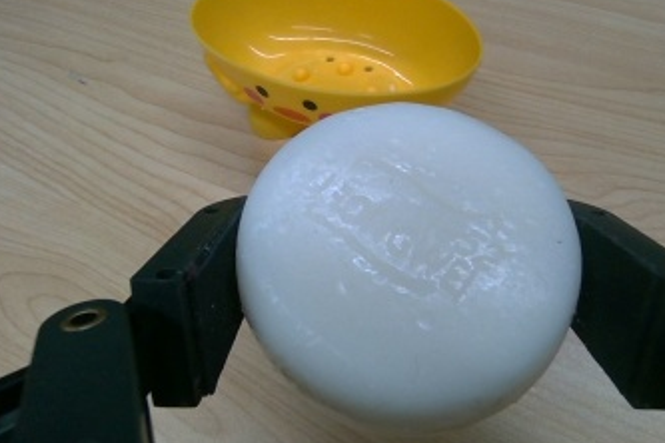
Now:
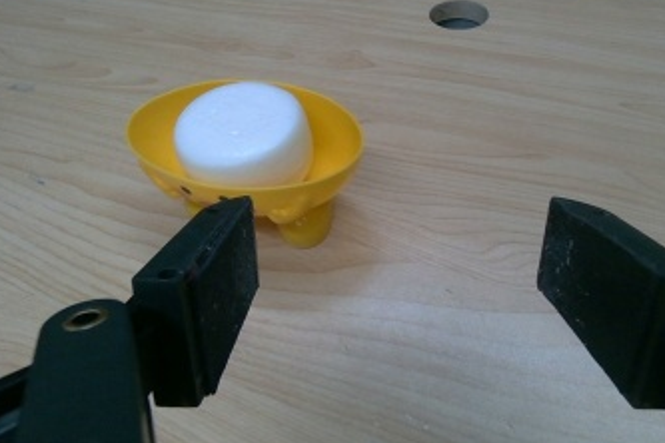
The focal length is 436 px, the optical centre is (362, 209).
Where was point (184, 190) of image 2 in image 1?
[260, 91]
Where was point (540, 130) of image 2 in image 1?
[663, 61]
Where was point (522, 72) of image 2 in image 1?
out of view
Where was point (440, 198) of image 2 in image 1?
[543, 131]
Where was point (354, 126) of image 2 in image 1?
[467, 30]
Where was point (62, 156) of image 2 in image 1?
[105, 55]
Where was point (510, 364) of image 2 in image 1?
hidden
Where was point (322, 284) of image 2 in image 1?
hidden
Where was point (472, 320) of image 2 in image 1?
hidden
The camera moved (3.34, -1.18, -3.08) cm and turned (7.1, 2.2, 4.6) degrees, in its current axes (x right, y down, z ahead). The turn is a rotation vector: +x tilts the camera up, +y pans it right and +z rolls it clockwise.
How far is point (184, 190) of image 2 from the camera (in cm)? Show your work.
Same point in image 1: (260, 91)
Lens distortion: small
Without the rotation = (260, 91) rotated by (-7.1, -2.2, -4.6) degrees = (238, 155)
Parallax in x = 238 − 184 = 54 px
Pixels from centre = 238 − 362 = -124 px
Depth = (focal length × move right − pixels from centre × move ahead) ÷ parallax = (436 × 3.34 − (-124) × (-3.08)) ÷ 54 = (1456.24 − 381.92) ÷ 54 = 1074.32 ÷ 54 = 19.9 cm
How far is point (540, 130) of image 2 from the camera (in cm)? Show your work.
Same point in image 1: (663, 61)
Lens distortion: small
Without the rotation = (663, 61) rotated by (-7.1, -2.2, -4.6) degrees = (619, 101)
Parallax in x = 619 − 540 = 79 px
Pixels from centre = 619 − 362 = 257 px
Depth = (focal length × move right − pixels from centre × move ahead) ÷ parallax = (436 × 3.34 − 257 × (-3.08)) ÷ 79 = (1456.24 − (-791.56)) ÷ 79 = 2247.8 ÷ 79 = 28.5 cm
